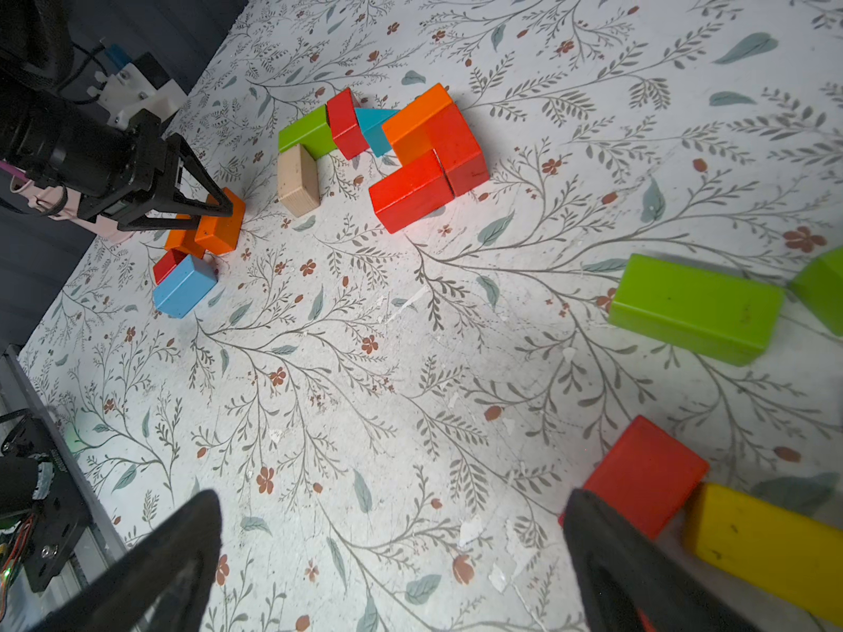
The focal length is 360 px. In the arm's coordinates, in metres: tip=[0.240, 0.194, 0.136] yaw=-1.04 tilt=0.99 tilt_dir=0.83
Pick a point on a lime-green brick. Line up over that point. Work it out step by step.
Lime-green brick: pixel (707, 312)
Where the gripper would land: (493, 507)
Gap right in the picture ≈ 0.113 m
Gap up in the picture ≈ 0.076 m
Picture right, in the arm's axes = (cos(yaw), sin(yaw)) = (cos(-1.04), sin(-1.04)) = (0.506, -0.862)
Picture up, in the arm's axes = (-sin(yaw), cos(yaw)) = (0.862, 0.506)
Move = gap right × picture right + gap up × picture up = 0.113 × (0.506, -0.862) + 0.076 × (0.862, 0.506) = (0.123, -0.059) m
Target = tip + move = (0.240, 0.194) + (0.123, -0.059) = (0.363, 0.135) m
Distance to move = √(0.123² + (-0.059)²) = 0.136 m
Already lined up (within 0.02 m)? 0.136 ≥ 0.02, so no
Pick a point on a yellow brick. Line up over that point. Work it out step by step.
Yellow brick: pixel (813, 547)
Where the gripper would land: (493, 507)
Gap right in the picture ≈ 0.117 m
Gap up in the picture ≈ -0.010 m
Picture right, in the arm's axes = (cos(yaw), sin(yaw)) = (cos(-1.04), sin(-1.04)) = (0.506, -0.862)
Picture up, in the arm's axes = (-sin(yaw), cos(yaw)) = (0.862, 0.506)
Move = gap right × picture right + gap up × picture up = 0.117 × (0.506, -0.862) + (-0.010) × (0.862, 0.506) = (0.051, -0.106) m
Target = tip + move = (0.240, 0.194) + (0.051, -0.106) = (0.291, 0.088) m
Distance to move = √(0.051² + (-0.106)²) = 0.118 m
Already lined up (within 0.02 m)? 0.118 ≥ 0.02, so no
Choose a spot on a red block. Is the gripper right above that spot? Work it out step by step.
Red block: pixel (412, 191)
Where the gripper would land: (493, 507)
Gap right in the picture ≈ -0.032 m
Gap up in the picture ≈ 0.198 m
Picture right, in the arm's axes = (cos(yaw), sin(yaw)) = (cos(-1.04), sin(-1.04)) = (0.506, -0.862)
Picture up, in the arm's axes = (-sin(yaw), cos(yaw)) = (0.862, 0.506)
Move = gap right × picture right + gap up × picture up = -0.032 × (0.506, -0.862) + 0.198 × (0.862, 0.506) = (0.154, 0.128) m
Target = tip + move = (0.240, 0.194) + (0.154, 0.128) = (0.394, 0.322) m
Distance to move = √(0.154² + 0.128²) = 0.200 m
Lined up (within 0.02 m)? 0.200 ≥ 0.02, so no
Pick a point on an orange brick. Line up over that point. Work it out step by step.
Orange brick: pixel (219, 229)
Where the gripper would land: (493, 507)
Gap right in the picture ≈ -0.254 m
Gap up in the picture ≈ 0.242 m
Picture right, in the arm's axes = (cos(yaw), sin(yaw)) = (cos(-1.04), sin(-1.04)) = (0.506, -0.862)
Picture up, in the arm's axes = (-sin(yaw), cos(yaw)) = (0.862, 0.506)
Move = gap right × picture right + gap up × picture up = -0.254 × (0.506, -0.862) + 0.242 × (0.862, 0.506) = (0.080, 0.341) m
Target = tip + move = (0.240, 0.194) + (0.080, 0.341) = (0.320, 0.535) m
Distance to move = √(0.080² + 0.341²) = 0.350 m
Already lined up (within 0.02 m)? 0.350 ≥ 0.02, so no
